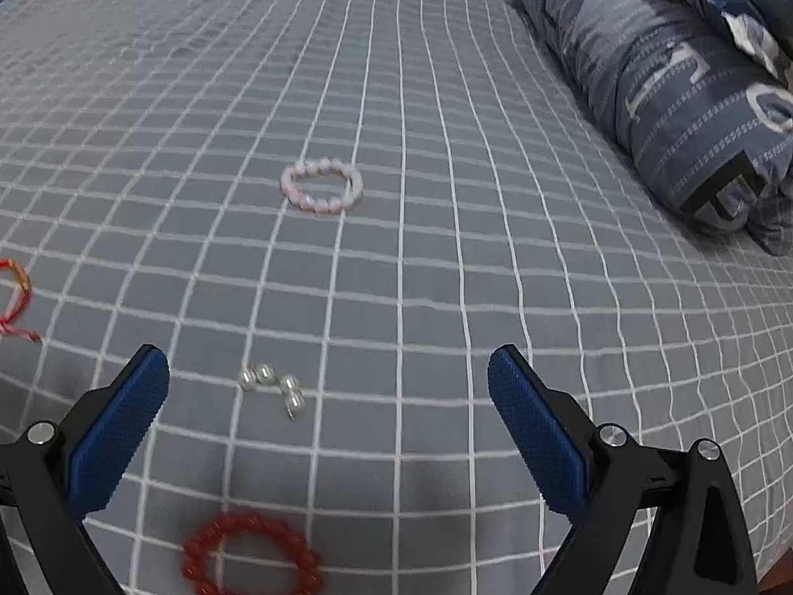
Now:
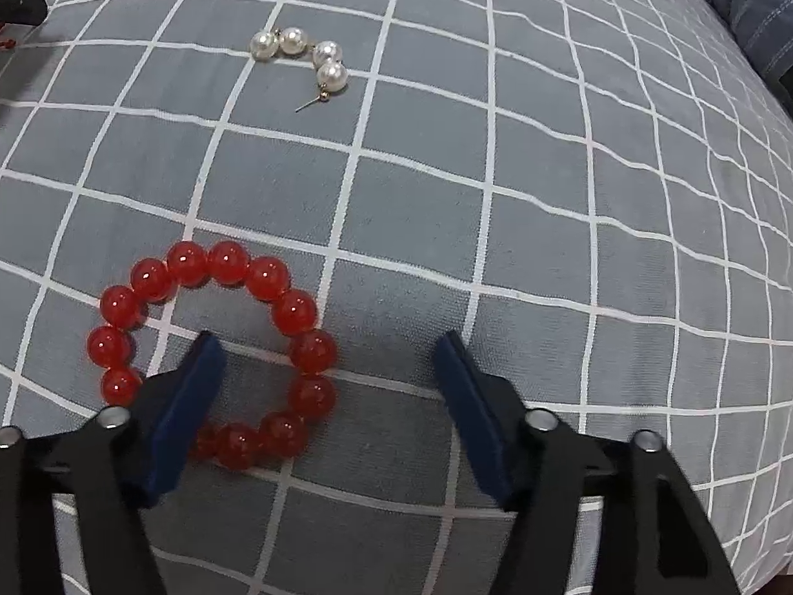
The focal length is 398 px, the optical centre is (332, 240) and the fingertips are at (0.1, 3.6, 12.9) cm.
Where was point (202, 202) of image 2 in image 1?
[230, 488]
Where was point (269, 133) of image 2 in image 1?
[263, 446]
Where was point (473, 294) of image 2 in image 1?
[395, 518]
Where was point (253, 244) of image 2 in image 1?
[266, 511]
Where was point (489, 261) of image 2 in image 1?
[403, 499]
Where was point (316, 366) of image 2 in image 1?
[311, 567]
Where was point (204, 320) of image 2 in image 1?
[243, 551]
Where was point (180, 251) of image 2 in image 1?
[223, 518]
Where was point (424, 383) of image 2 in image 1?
[382, 567]
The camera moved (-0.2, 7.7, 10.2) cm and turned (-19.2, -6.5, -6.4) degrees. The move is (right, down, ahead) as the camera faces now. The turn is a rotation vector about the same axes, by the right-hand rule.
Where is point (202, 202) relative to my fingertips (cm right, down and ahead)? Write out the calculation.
Match in image 1: (230, 488)
Lens distortion: too large to triangulate
Depth ~ 12.6 cm
Right of the camera ~ -4.3 cm
Down from the camera ~ -1.2 cm
From the fingertips = (right, down, depth) - fingertips = (-4.3, -1.2, 12.6) - (0.1, 3.6, 12.9) = (-4.4, -4.8, -0.3) cm
Between the fingers? no
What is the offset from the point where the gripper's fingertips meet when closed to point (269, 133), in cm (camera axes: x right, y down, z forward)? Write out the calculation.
Match in image 1: (263, 446)
Lens distortion: too large to triangulate
Depth ~ 13.5 cm
Right of the camera ~ -2.2 cm
Down from the camera ~ -3.8 cm
From the fingertips = (right, down, depth) - fingertips = (-2.2, -3.8, 13.5) - (0.1, 3.6, 12.9) = (-2.3, -7.4, 0.6) cm
Between the fingers? no
